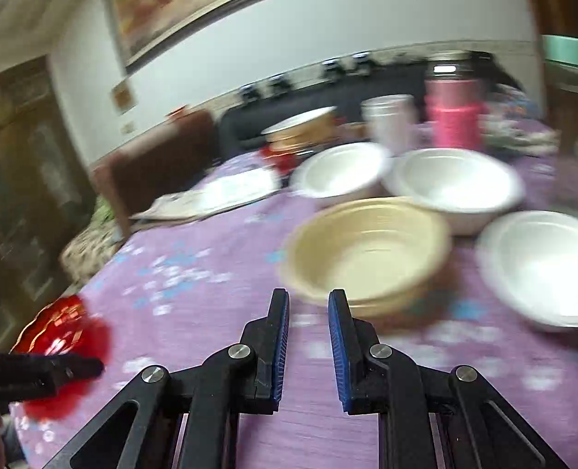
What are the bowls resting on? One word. Table
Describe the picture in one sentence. A black two-fingered gripper is held over a table with a purple floral cloth, where several white and cream bowls sit in front of a blurry background of containers and a dark sofa.
how far the white cup located at 391,120 from the pink container located at 454,115
Use cm. Answer in JSON. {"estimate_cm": 15.4}
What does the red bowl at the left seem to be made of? It seems to be made of glass or clear plastic.
